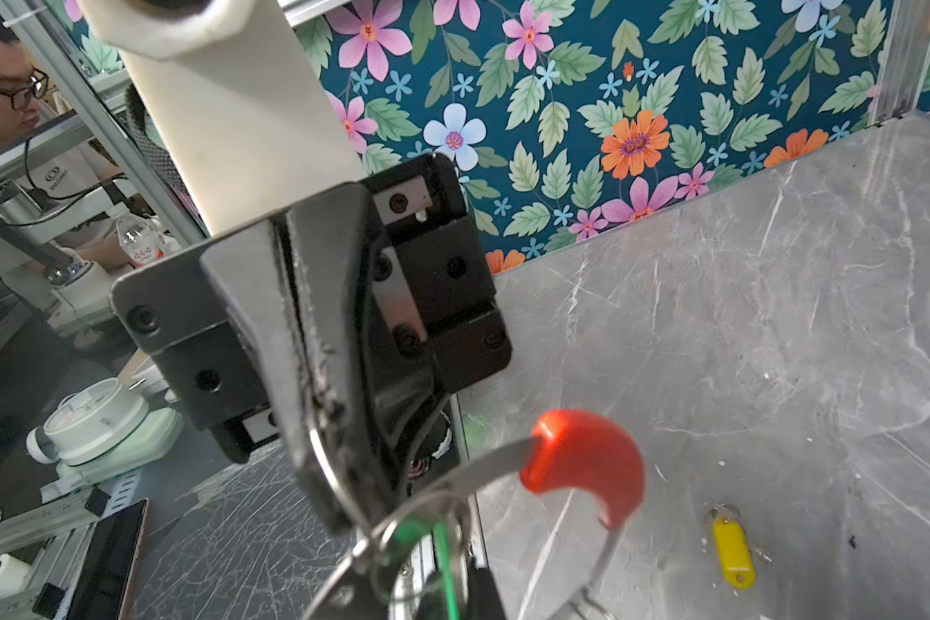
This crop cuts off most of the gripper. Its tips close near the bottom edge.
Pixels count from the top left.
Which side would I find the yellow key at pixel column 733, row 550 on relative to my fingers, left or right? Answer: right
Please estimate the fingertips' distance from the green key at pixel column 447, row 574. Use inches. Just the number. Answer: 0.5
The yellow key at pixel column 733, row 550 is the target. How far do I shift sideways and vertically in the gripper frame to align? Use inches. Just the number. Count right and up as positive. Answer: 8.4, -8.5
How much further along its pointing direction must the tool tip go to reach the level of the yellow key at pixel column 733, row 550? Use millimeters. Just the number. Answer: 182
